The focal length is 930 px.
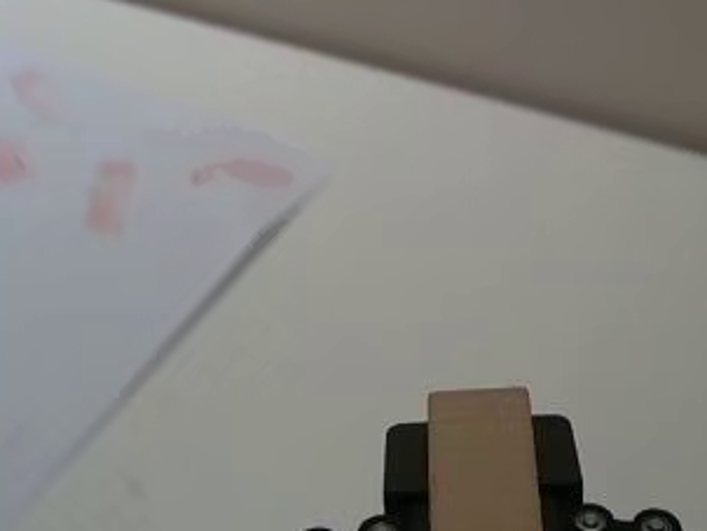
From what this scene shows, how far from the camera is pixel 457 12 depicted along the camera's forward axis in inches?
14.47

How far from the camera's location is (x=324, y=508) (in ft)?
0.823

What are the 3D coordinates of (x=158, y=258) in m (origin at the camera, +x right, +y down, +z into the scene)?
(-0.064, -0.003, 0.314)

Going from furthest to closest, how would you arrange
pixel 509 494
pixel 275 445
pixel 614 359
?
pixel 614 359 > pixel 275 445 > pixel 509 494

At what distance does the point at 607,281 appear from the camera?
0.308 meters

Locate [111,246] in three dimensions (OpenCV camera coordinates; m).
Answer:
(-0.080, -0.007, 0.317)

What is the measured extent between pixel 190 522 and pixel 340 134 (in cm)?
16.8

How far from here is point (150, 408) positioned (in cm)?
27.3

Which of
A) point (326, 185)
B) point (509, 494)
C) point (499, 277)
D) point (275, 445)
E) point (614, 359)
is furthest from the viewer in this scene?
point (326, 185)

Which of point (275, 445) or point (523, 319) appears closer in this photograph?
point (275, 445)

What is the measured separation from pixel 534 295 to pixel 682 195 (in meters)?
0.081

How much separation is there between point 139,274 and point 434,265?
0.316 feet

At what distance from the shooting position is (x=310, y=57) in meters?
0.399

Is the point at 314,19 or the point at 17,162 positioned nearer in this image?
the point at 17,162

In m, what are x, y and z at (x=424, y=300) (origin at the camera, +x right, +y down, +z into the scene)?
(0.024, 0.011, 0.302)

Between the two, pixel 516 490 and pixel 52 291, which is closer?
pixel 516 490

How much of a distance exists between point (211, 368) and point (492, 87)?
17.7 centimetres

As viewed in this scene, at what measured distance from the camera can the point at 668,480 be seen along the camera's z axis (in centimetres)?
25.6

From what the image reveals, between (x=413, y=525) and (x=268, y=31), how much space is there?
0.988 ft

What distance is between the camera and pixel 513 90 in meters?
0.380

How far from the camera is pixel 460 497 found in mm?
152

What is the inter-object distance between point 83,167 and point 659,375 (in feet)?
0.703

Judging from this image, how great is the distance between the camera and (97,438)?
266 mm
